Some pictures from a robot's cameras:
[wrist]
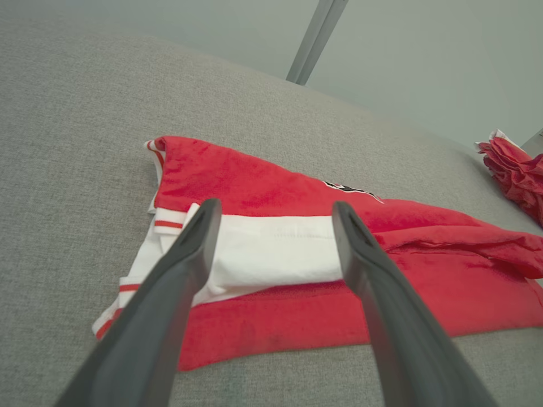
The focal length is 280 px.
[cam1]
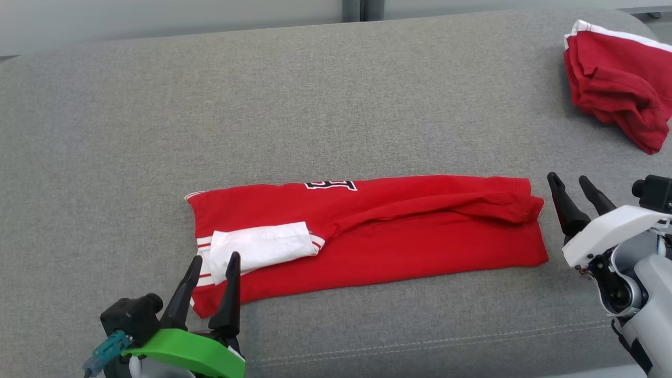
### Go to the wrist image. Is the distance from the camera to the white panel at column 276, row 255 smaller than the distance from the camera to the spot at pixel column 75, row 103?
yes

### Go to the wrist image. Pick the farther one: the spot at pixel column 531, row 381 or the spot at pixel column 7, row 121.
It would be the spot at pixel column 531, row 381.

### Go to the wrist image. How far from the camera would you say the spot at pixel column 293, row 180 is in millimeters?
Somewhere near 227 millimetres.

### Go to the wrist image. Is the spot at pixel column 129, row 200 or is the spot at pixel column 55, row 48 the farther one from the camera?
The spot at pixel column 55, row 48, by depth.

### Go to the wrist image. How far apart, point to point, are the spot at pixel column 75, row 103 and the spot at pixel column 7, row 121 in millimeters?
Estimated: 50 millimetres.

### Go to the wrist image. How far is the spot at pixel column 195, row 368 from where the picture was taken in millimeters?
It's roughly 149 millimetres from the lens.

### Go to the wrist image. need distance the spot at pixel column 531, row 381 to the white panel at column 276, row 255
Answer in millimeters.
289 millimetres or so.

